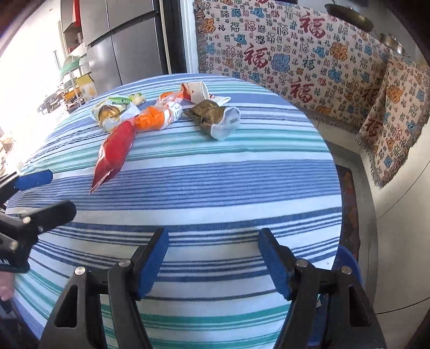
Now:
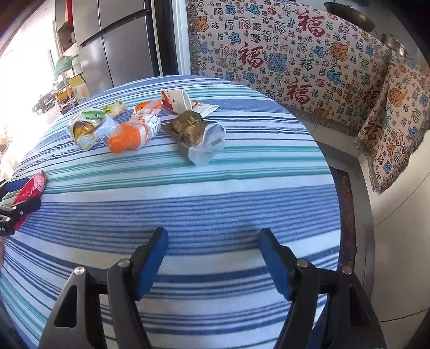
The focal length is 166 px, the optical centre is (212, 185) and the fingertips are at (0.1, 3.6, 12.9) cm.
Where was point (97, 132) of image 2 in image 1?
[122, 116]
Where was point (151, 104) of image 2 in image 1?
[173, 94]
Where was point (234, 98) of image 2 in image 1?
[244, 92]
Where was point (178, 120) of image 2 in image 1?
[198, 106]
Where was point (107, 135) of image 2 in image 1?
[130, 120]
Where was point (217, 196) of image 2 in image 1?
[235, 163]
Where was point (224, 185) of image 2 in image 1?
[240, 155]
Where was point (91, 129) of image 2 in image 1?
[117, 113]
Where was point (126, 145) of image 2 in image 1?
[152, 124]
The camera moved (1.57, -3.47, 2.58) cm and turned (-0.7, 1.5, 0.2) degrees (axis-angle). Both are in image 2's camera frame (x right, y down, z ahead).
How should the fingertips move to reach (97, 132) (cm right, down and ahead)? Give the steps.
Match in image 1: (122, 116)
Lens distortion: too large to triangulate
Estimated depth ≈ 18.2 cm
Right of the camera ≈ -15.9 cm
Down from the camera ≈ -7.4 cm
Offset = (right, down, depth) - fingertips = (-15.9, -7.4, 18.2) - (0.1, 3.6, 12.9) = (-16.0, -11.0, 5.3) cm
Between the fingers? no
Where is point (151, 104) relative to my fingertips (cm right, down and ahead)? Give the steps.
Match in image 1: (173, 94)
Lens distortion: too large to triangulate
Estimated depth ≈ 19.4 cm
Right of the camera ≈ -8.2 cm
Down from the camera ≈ -11.0 cm
Offset = (right, down, depth) - fingertips = (-8.2, -11.0, 19.4) - (0.1, 3.6, 12.9) = (-8.3, -14.6, 6.5) cm
Between the fingers? no
